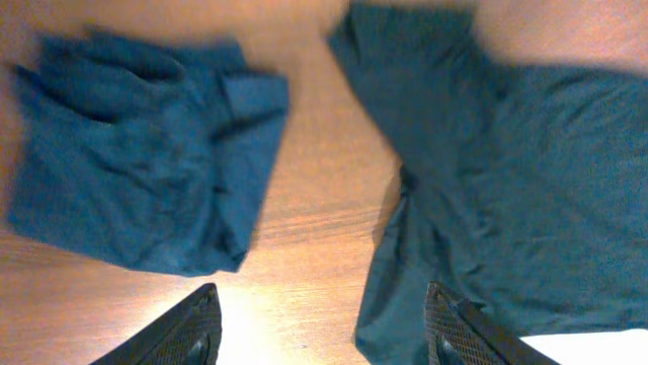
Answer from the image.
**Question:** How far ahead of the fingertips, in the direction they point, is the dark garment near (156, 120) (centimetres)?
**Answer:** Roughly 27.2 centimetres ahead of the tips.

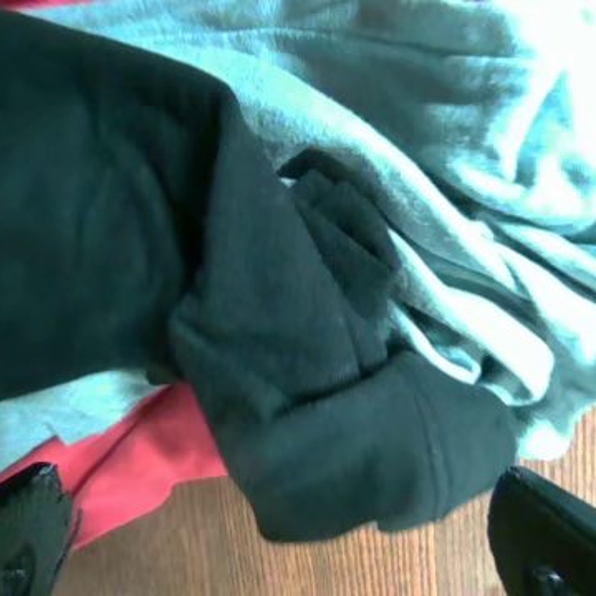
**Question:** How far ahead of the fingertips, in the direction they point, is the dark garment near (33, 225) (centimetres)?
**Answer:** Roughly 6.6 centimetres ahead of the tips.

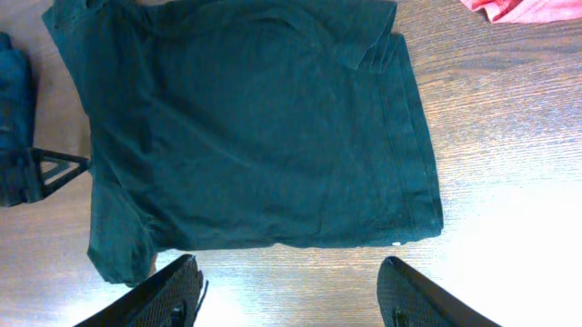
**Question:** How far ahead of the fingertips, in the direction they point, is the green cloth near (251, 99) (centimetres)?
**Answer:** Roughly 27.7 centimetres ahead of the tips.

